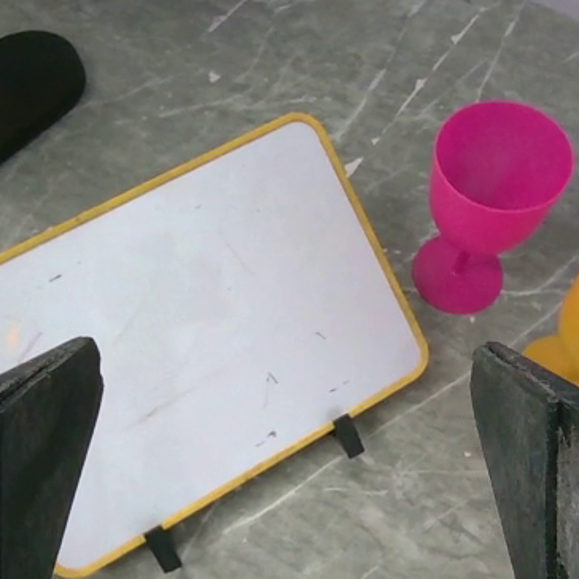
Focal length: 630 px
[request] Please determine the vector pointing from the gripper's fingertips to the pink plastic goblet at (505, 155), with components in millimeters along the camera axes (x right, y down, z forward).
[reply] (134, -99, 269)
